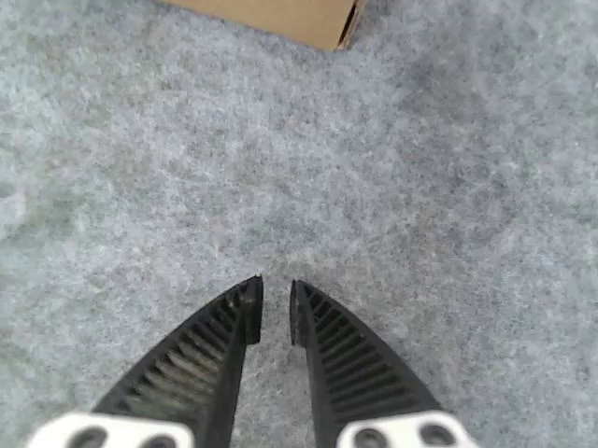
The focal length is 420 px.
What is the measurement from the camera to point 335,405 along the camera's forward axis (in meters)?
0.084

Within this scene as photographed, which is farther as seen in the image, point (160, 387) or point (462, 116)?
point (462, 116)

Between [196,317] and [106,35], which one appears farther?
[106,35]

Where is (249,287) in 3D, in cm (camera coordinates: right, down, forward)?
(-1.7, 1.8, 12.1)

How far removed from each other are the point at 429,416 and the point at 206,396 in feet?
0.140

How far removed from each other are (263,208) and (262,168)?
0.014m

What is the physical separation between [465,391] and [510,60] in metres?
0.117

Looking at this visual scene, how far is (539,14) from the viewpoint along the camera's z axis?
0.155 meters

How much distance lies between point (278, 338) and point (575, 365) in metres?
0.103

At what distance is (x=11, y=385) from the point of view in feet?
0.420

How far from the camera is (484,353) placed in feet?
0.470

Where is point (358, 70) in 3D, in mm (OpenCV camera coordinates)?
(18, -54, 148)

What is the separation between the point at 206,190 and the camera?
13.9cm

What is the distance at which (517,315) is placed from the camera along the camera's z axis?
0.145 m

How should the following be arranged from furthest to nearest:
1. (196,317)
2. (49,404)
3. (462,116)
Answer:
(462,116) > (49,404) > (196,317)

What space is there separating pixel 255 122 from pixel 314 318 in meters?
0.070

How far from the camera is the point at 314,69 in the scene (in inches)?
5.76

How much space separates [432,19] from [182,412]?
14.7 centimetres

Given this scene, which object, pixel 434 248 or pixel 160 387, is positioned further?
pixel 434 248

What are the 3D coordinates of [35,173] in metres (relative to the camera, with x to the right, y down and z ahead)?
(-0.086, -0.016, 0.134)

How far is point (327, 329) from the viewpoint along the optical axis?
0.108 metres

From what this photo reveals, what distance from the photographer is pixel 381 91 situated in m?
0.148

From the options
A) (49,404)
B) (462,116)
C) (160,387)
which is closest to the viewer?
(160,387)
